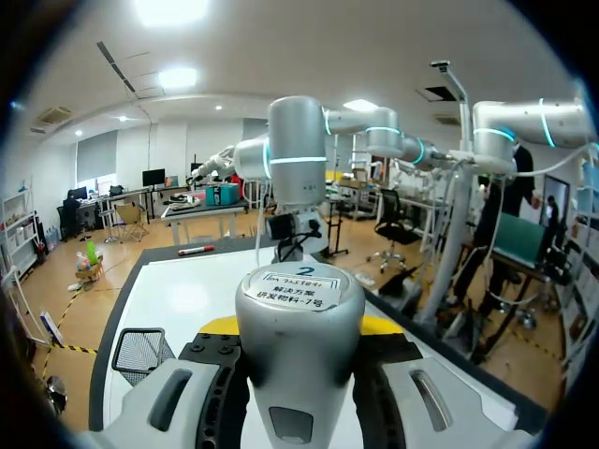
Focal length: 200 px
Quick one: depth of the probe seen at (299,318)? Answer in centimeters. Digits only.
6.0
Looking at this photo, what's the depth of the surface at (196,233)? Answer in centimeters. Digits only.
284.5
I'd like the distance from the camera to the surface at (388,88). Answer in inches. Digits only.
97.8
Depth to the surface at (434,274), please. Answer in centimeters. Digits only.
203.4
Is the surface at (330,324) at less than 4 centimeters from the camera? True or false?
False
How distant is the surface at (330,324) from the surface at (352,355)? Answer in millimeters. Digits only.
26
